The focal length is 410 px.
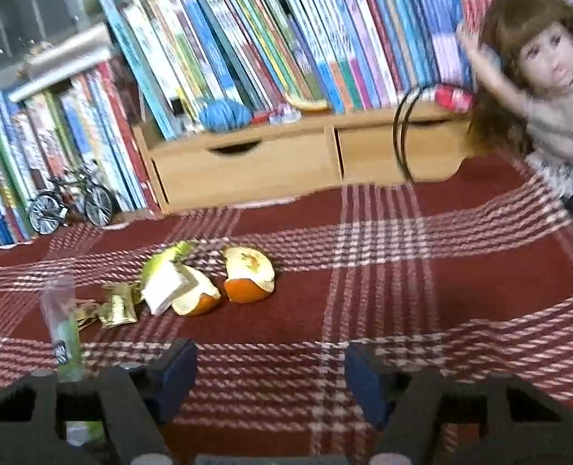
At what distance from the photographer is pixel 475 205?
1.196 ft

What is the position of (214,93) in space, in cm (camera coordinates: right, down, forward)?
(-9.4, -18.6, 51.9)

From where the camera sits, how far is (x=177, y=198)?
53.4cm

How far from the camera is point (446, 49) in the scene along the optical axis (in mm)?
435

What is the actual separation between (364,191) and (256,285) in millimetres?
188

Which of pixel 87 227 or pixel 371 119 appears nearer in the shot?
pixel 371 119

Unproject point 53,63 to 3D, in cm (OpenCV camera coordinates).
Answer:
(-33.6, -25.1, 49.1)

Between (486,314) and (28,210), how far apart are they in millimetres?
674

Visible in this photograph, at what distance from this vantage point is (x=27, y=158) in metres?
0.551

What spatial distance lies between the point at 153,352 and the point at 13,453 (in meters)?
0.252

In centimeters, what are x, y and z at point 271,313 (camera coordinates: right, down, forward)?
(-1.1, 6.1, 30.5)

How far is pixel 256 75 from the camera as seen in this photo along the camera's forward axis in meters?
0.509

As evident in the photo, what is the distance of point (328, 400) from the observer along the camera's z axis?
22.6 cm

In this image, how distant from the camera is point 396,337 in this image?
25.6cm

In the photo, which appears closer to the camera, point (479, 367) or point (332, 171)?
point (479, 367)

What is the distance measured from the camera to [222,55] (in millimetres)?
498

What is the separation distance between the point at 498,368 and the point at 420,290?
0.091 metres

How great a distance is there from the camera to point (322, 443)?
0.201m

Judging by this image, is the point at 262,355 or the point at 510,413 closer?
the point at 510,413

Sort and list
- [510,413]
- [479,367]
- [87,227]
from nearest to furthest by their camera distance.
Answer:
[510,413]
[479,367]
[87,227]

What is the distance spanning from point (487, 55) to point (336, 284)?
26.5 centimetres

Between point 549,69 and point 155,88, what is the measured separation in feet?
1.533

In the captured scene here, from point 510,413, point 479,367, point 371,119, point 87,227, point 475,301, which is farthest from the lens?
point 87,227
